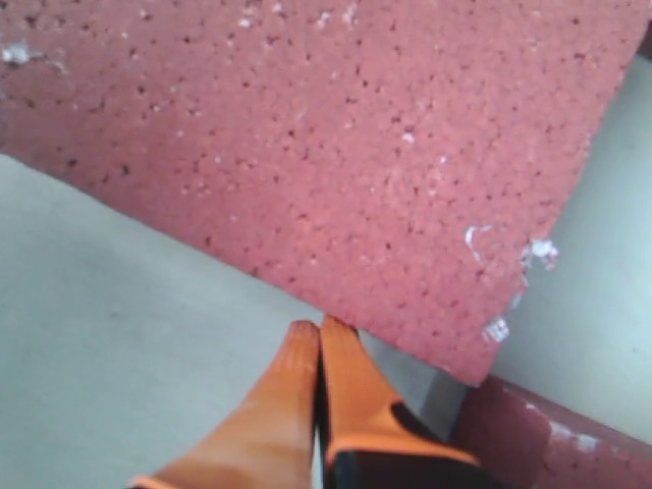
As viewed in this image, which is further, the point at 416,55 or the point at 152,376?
the point at 152,376

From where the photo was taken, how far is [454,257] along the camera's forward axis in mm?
112

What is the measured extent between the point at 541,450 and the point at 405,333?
0.135 feet

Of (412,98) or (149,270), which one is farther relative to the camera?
(149,270)

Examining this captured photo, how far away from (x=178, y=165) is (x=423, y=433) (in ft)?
0.23

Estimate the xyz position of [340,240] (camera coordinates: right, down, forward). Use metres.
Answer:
(0.004, 0.004, 0.110)

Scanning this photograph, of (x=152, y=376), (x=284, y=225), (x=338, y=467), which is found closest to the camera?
(x=338, y=467)

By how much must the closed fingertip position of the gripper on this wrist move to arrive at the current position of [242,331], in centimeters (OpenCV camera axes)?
(-2.5, 0.2, 3.5)

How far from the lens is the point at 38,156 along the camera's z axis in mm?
106

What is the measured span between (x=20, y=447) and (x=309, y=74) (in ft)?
0.45

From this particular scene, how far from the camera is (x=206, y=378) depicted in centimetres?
15.4

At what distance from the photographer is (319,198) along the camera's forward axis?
11.0 centimetres

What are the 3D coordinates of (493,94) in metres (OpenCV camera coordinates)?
(0.038, -0.029, 0.114)

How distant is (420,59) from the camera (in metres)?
0.11

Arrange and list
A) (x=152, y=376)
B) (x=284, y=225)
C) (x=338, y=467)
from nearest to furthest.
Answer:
(x=338, y=467)
(x=284, y=225)
(x=152, y=376)

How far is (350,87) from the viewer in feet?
0.36

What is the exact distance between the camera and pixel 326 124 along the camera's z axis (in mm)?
111

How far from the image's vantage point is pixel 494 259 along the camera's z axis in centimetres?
11.3

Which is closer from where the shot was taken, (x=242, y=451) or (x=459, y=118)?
(x=242, y=451)

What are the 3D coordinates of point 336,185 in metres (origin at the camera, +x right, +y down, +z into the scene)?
(0.003, -0.008, 0.110)

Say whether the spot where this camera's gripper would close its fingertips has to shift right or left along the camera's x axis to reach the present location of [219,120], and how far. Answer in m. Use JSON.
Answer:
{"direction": "left", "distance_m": 0.022}

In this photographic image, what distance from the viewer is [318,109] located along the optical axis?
0.363ft

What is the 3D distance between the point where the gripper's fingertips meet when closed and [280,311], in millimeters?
39

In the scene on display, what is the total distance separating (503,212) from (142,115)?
8.2 cm

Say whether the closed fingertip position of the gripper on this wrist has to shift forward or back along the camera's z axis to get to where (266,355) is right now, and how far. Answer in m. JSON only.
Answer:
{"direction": "forward", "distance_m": 0.036}

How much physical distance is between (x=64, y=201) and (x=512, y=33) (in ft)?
0.43
